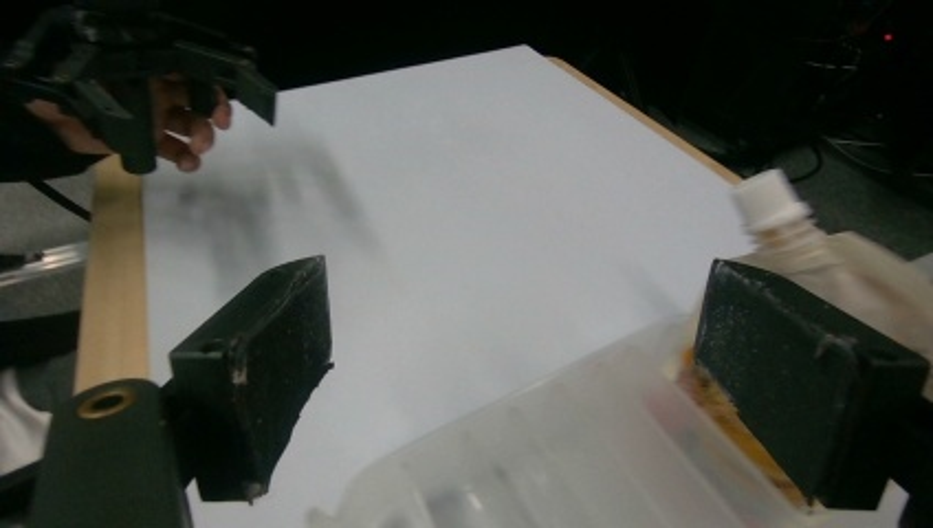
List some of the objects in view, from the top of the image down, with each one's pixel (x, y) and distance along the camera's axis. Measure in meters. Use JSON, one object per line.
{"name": "plastic bottle with white cap", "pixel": [848, 271], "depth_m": 0.157}
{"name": "translucent plastic container", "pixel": [608, 438], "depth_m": 0.264}

